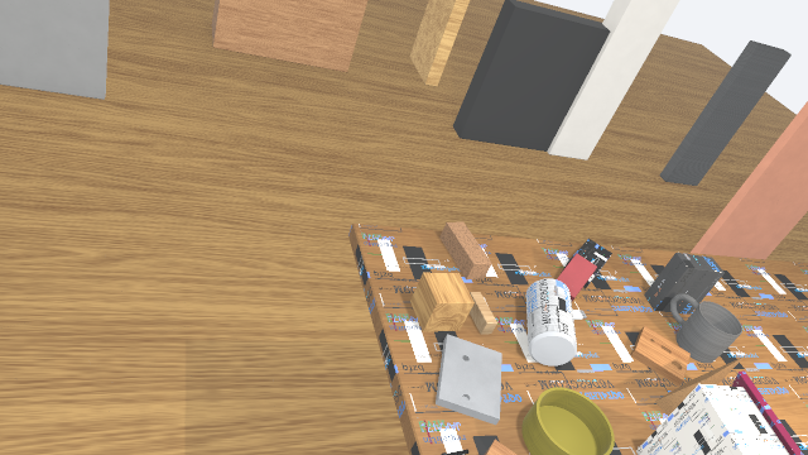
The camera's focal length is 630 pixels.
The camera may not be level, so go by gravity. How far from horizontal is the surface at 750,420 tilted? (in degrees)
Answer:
0 degrees
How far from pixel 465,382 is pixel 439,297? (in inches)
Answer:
4.5 inches
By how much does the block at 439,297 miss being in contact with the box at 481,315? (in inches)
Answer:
1.2 inches
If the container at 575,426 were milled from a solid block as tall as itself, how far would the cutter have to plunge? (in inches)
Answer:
1.3 inches
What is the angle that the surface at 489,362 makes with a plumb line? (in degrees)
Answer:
90 degrees
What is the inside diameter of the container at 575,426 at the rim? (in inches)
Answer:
3.7 inches
